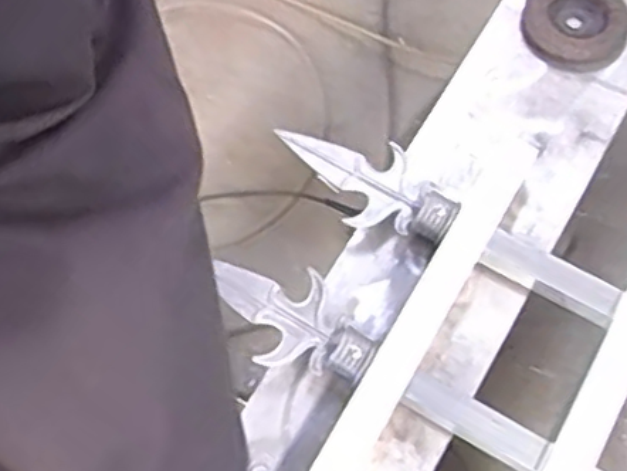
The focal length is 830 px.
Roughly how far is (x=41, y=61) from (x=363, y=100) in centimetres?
124.7

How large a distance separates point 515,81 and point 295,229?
0.62m

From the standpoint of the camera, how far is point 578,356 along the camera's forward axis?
4.091ft

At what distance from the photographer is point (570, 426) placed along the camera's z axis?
0.61 metres

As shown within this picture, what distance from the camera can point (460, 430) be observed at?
61.8cm

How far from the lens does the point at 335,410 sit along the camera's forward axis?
0.65 metres

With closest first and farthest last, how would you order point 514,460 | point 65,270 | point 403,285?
1. point 65,270
2. point 514,460
3. point 403,285

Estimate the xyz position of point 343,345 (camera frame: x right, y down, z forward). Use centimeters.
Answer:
(2.3, 8.3, 63.3)

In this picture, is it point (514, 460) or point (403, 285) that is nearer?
point (514, 460)

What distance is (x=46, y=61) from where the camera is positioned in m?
0.30

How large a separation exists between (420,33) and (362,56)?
128 millimetres

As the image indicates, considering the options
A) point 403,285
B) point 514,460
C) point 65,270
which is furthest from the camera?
point 403,285

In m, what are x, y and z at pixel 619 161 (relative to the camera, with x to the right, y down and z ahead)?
(0.498, -0.122, 1.388)

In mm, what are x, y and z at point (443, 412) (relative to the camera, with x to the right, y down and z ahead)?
(95, 130, 618)

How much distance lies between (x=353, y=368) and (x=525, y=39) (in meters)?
0.34

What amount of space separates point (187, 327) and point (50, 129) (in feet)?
0.33

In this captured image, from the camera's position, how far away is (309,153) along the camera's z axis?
693 mm

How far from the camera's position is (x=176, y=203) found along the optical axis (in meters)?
0.35

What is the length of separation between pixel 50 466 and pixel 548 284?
428mm

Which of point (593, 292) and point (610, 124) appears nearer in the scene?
point (593, 292)

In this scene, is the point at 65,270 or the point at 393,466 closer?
the point at 65,270

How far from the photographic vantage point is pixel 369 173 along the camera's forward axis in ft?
2.25

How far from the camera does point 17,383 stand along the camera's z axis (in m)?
0.34
